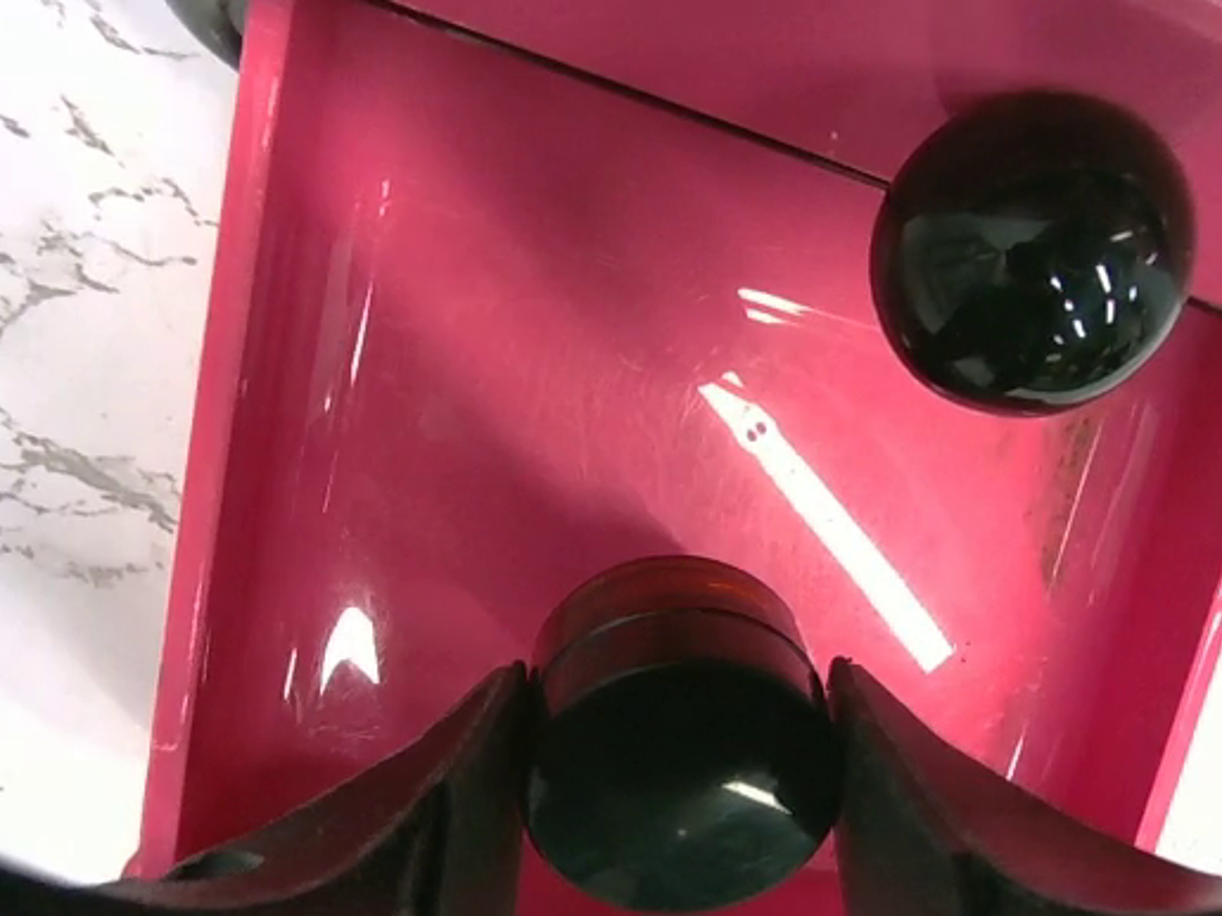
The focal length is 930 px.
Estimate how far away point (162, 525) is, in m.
0.163
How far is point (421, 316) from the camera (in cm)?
16.5
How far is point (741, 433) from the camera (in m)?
0.183
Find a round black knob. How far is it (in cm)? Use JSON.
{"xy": [1030, 243], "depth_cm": 8.2}
